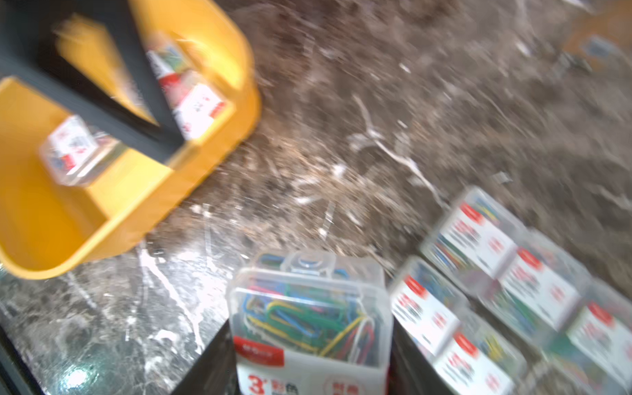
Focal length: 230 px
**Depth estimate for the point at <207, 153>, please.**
The depth is 0.193 m.

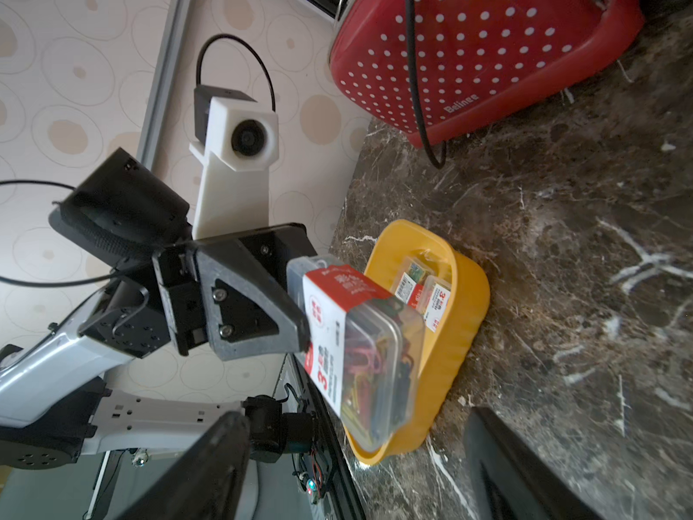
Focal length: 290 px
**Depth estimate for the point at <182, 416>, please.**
The depth is 0.440 m.

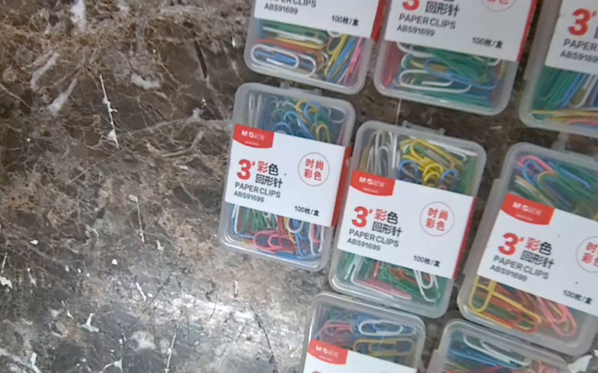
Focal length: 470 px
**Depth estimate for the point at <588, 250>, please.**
The depth is 0.175 m.

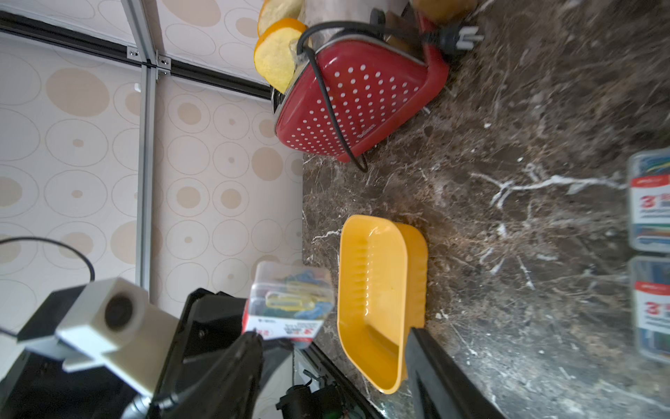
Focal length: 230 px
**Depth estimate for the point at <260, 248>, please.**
The depth is 0.767 m.

